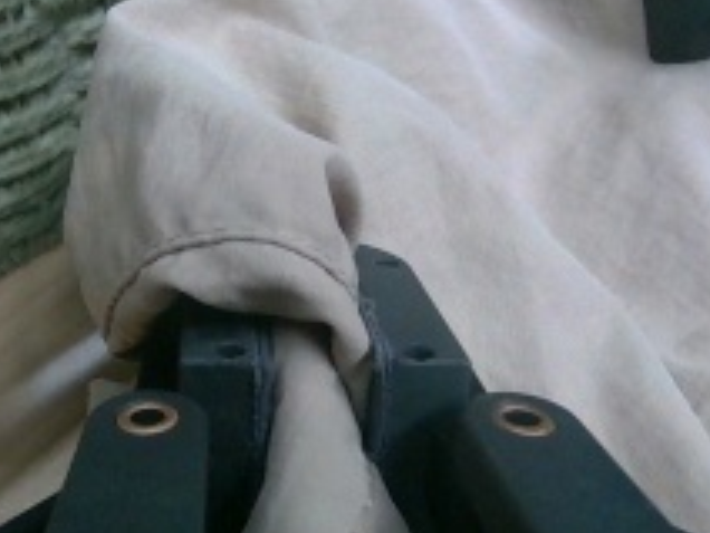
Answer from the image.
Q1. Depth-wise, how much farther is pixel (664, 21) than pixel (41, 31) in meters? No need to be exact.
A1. Approx. 0.07 m

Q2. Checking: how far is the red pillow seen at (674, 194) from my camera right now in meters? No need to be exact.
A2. Not in view

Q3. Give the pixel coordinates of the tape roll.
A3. No tape roll in this image

